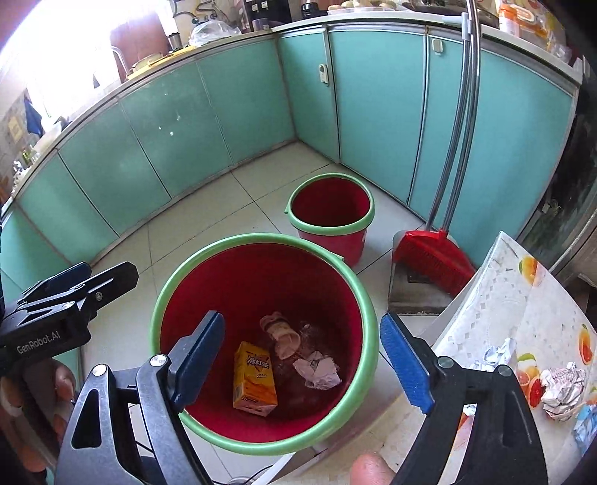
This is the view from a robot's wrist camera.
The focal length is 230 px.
the point at (308, 127) depth value (centimetres) = 115.6
depth of the point at (434, 321) (centimetres) = 48.8
further back: the point at (366, 404) or the point at (476, 317) = point at (366, 404)
